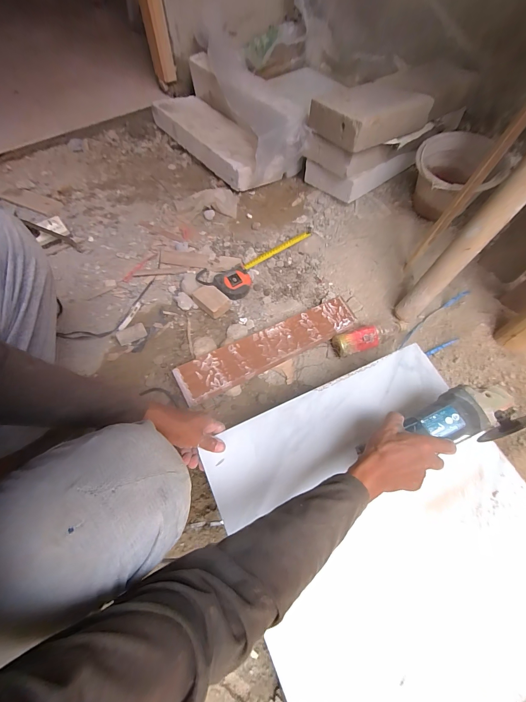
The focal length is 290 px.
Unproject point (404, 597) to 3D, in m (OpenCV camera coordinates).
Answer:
(0.220, 0.383, 0.446)

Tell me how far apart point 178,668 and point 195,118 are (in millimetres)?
1479

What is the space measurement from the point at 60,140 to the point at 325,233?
1.168 metres

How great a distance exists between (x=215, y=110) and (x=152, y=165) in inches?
14.19

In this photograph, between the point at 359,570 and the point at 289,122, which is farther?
the point at 289,122

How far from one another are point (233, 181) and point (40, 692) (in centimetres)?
109.0

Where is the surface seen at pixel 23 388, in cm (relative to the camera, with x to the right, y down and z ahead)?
(-28.2, 4.5, 34.0)

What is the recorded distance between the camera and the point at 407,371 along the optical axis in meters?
0.598

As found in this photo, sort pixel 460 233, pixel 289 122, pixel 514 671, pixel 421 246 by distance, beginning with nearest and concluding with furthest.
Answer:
pixel 514 671, pixel 460 233, pixel 421 246, pixel 289 122

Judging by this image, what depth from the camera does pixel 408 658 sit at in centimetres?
41.1

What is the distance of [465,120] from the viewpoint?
1.085 m

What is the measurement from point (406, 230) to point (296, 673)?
110.2 centimetres

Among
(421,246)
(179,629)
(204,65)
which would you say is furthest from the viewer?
(204,65)

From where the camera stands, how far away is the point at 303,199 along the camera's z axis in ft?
3.302

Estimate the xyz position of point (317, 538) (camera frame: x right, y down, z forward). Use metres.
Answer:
(0.060, 0.206, 0.316)

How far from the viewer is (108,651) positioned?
0.598ft

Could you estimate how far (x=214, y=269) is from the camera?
2.744 ft

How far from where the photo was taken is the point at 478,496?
1.623 ft

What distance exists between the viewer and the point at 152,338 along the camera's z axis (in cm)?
73.1

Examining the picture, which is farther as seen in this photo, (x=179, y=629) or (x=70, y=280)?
(x=70, y=280)

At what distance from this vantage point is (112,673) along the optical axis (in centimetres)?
17.5

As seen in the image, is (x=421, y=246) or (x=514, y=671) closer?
(x=514, y=671)

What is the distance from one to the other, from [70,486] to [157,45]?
5.695ft
